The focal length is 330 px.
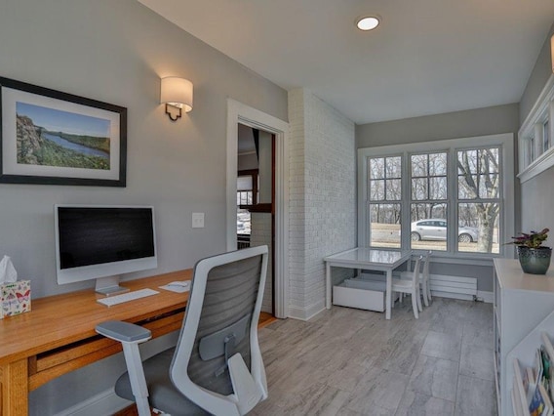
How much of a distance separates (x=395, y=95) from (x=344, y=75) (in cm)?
91

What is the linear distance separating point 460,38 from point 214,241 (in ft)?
8.65

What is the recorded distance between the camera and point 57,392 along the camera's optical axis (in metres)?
1.82

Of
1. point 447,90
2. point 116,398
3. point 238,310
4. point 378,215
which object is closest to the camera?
point 238,310

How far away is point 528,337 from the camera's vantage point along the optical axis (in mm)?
1554

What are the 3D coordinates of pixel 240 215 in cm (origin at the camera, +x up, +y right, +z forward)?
(-13, -63, 576)

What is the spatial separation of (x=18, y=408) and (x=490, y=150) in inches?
205

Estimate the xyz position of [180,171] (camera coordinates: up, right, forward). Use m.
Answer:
(0.28, -0.74, 2.56)

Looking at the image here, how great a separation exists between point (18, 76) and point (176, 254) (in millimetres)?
1405

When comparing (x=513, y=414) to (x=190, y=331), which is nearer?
(x=190, y=331)

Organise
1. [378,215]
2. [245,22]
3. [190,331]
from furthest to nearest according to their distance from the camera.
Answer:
[378,215], [245,22], [190,331]

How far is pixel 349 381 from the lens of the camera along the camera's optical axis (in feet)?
7.84

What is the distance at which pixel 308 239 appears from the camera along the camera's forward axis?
149 inches

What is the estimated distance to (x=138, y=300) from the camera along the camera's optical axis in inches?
68.6

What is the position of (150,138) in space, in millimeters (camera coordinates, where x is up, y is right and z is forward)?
(492, -890, 2347)

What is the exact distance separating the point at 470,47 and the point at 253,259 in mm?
2705

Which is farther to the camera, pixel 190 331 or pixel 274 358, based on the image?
pixel 274 358

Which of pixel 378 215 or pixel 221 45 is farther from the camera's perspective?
pixel 378 215

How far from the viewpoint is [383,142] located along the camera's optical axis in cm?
506

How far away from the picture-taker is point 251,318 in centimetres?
160

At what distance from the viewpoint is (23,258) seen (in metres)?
1.73

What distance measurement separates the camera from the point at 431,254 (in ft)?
15.4

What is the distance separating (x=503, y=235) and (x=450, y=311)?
4.27 feet
